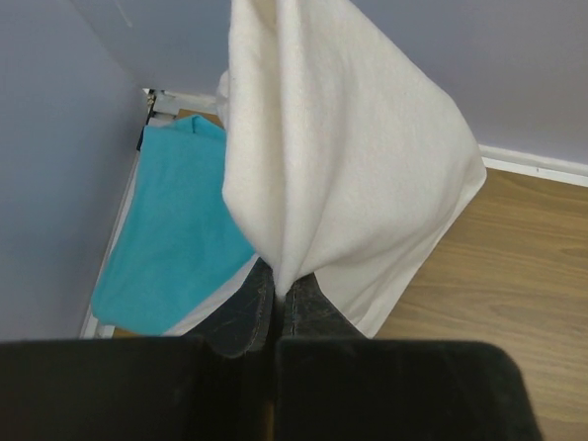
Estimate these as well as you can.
1. Which has the larger distance to the camera, the turquoise-blue t-shirt at column 176, row 227 or the cream-white t-shirt at column 348, row 168?
[A] the cream-white t-shirt [B] the turquoise-blue t-shirt
[B] the turquoise-blue t-shirt
2. How far is the turquoise-blue t-shirt at column 176, row 227 to the cream-white t-shirt at column 348, row 168?
[A] 26 centimetres [B] 13 centimetres
[A] 26 centimetres
3. Let me check the distance from the spot at pixel column 18, row 420 to the spot at pixel column 248, row 314.
[A] 6 centimetres [B] 9 centimetres [C] 13 centimetres
[A] 6 centimetres
4. I need to know which of the spot at pixel column 248, row 314 and the spot at pixel column 18, row 420 is farther from the camera.
[A] the spot at pixel column 248, row 314 [B] the spot at pixel column 18, row 420
[A] the spot at pixel column 248, row 314
5. Is it the spot at pixel column 235, row 25 or the spot at pixel column 535, row 368 that's farther from the camera?
[A] the spot at pixel column 535, row 368 [B] the spot at pixel column 235, row 25
[A] the spot at pixel column 535, row 368
6. How far away does the spot at pixel column 96, row 76 sit from the point where this was shot?
[A] 62 centimetres [B] 21 centimetres [C] 36 centimetres
[C] 36 centimetres
